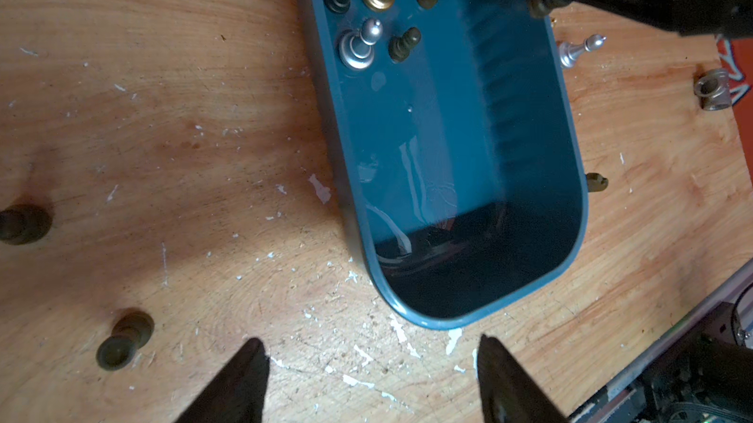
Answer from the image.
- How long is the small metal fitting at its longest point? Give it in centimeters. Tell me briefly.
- Maybe 5.1 cm.
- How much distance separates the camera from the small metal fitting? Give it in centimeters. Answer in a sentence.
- It's roughly 41.5 cm from the lens.
